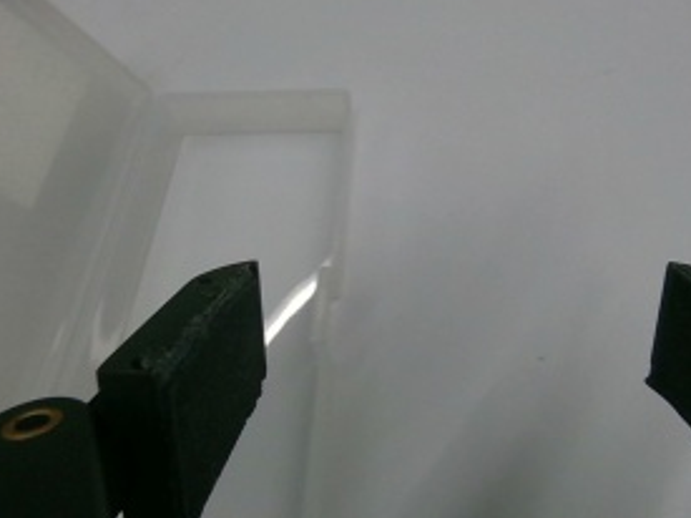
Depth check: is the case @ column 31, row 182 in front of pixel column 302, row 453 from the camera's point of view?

no

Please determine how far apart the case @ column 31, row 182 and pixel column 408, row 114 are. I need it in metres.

0.149 m

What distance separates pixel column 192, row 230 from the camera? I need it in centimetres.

20.3 cm

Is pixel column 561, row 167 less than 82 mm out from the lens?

no

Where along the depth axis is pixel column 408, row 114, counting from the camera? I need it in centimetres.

21.5 cm

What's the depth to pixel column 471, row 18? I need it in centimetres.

23.8 cm

